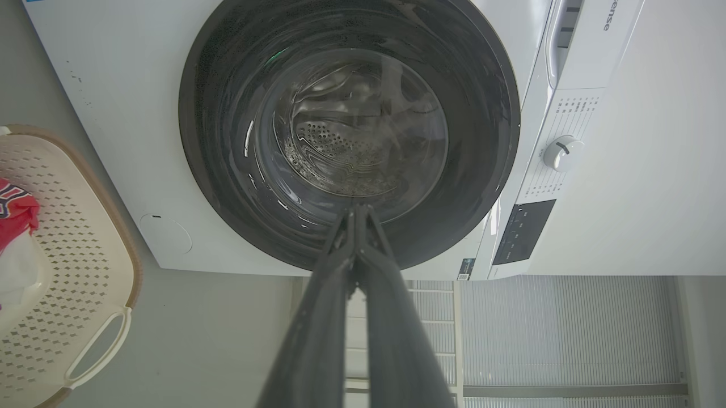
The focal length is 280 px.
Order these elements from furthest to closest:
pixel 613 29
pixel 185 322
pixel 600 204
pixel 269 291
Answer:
1. pixel 269 291
2. pixel 185 322
3. pixel 600 204
4. pixel 613 29

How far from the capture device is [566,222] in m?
0.556

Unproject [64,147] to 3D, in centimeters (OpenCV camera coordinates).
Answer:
(-35.9, -5.7, 31.9)

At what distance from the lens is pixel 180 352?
2.416ft

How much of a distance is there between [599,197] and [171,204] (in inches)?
32.50

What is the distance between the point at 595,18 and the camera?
1.105ft

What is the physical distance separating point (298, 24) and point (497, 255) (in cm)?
53.1

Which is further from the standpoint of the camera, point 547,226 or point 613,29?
point 547,226

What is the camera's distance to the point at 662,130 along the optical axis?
0.443m

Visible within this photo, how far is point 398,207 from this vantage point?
0.516m

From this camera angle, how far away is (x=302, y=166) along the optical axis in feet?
1.729

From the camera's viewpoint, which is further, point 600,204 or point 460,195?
point 600,204

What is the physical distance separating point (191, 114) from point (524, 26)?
1.534 ft

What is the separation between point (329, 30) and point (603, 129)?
18.21 inches

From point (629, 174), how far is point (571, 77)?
0.262 m

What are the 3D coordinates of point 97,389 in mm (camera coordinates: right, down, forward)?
(-509, 376, 499)

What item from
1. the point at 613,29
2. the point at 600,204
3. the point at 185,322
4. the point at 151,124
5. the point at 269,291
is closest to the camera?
the point at 613,29

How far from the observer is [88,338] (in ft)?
1.195

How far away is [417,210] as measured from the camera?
1.603ft

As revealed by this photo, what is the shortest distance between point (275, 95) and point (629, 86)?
0.549m

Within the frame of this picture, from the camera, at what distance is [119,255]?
0.418m

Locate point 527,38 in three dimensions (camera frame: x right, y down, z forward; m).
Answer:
(0.215, -0.203, 0.350)

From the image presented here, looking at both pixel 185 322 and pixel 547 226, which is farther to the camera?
pixel 185 322
